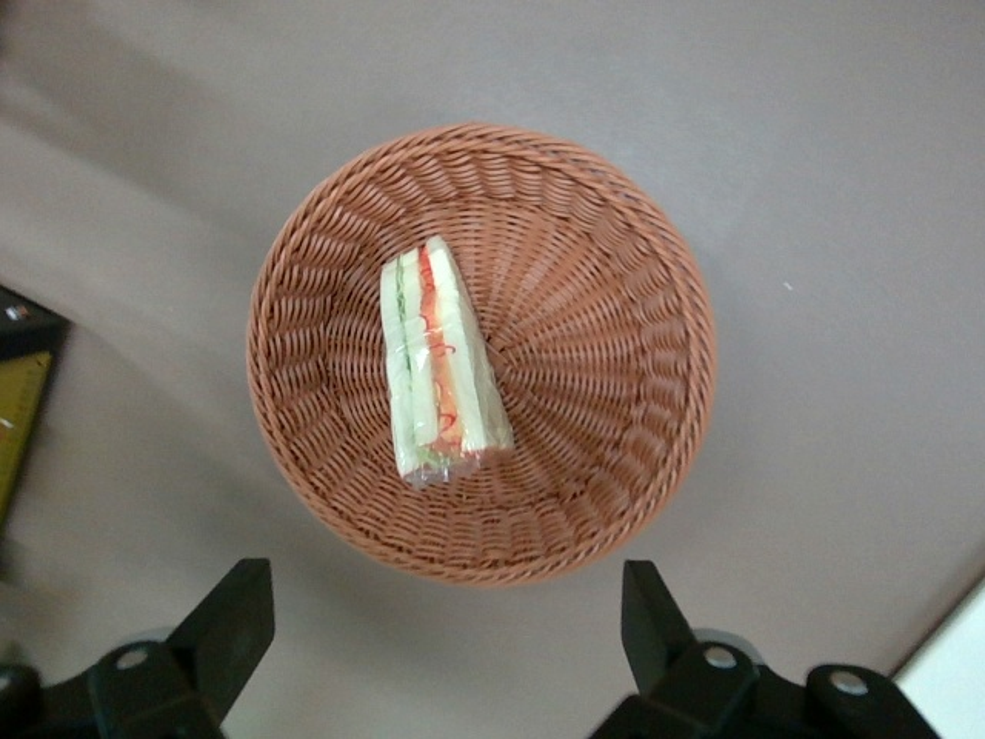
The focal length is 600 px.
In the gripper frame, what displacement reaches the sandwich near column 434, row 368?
2.1 cm left, then 2.9 cm up, then 17.4 cm forward

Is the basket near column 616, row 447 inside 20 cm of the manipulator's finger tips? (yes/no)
no

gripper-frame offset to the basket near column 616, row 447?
9.7 cm right, then 3.9 cm down, then 25.2 cm forward

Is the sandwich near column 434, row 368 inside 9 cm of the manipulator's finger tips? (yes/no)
no

